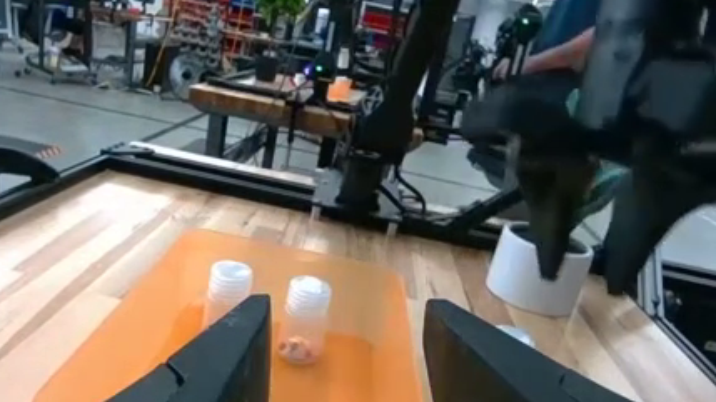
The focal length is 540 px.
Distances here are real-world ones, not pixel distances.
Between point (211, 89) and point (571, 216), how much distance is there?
1.560 metres

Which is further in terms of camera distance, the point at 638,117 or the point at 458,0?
the point at 458,0

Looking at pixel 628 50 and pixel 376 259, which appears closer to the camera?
pixel 628 50

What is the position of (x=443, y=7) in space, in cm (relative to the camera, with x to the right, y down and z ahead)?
(9.2, -21.2, 62.0)

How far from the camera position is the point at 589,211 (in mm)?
578

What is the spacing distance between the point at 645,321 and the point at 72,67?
200.42 inches

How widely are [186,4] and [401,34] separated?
399.4 cm

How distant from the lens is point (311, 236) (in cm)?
68.2

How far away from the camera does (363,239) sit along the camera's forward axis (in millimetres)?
708

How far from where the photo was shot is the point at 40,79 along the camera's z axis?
4.709m

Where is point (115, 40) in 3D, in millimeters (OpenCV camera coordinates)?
(-2166, -1431, 4713)

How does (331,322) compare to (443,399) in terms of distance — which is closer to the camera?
(443,399)

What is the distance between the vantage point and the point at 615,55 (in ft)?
1.095

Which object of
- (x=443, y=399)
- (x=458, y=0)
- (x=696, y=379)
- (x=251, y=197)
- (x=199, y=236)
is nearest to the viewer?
(x=443, y=399)

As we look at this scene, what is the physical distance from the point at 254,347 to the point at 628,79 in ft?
1.006

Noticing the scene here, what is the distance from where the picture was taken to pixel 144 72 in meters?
4.535

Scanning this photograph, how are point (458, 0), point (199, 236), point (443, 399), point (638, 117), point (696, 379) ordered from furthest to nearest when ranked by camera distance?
point (458, 0) > point (696, 379) > point (199, 236) > point (638, 117) > point (443, 399)

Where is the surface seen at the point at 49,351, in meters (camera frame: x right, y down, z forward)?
(-0.218, 0.106, 0.355)

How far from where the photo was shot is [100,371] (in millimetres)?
292

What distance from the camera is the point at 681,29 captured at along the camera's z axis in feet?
1.068

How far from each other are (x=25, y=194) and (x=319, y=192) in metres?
0.371

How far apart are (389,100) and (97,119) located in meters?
3.724

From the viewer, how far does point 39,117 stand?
3.560 meters
